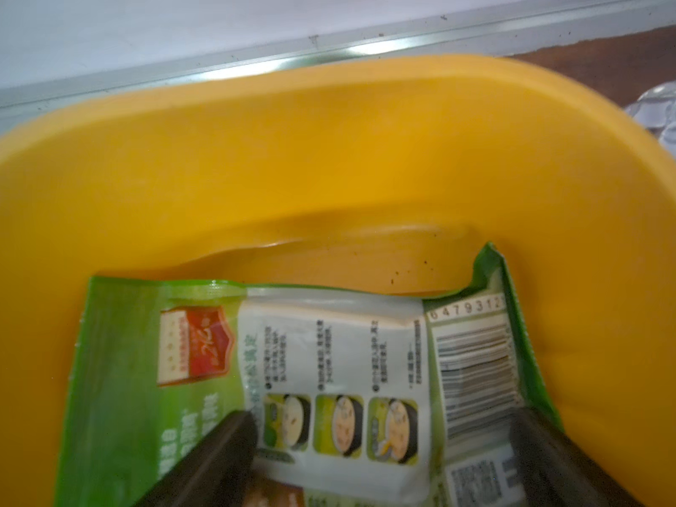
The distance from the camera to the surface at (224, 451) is 8.6 centimeters.
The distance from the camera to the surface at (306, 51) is 14.9 centimeters.
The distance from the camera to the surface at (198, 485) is 7.5 centimeters.
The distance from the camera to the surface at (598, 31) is 13.5 centimeters.
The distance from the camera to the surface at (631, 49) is 13.0 centimeters.
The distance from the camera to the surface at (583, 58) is 13.2 centimeters.
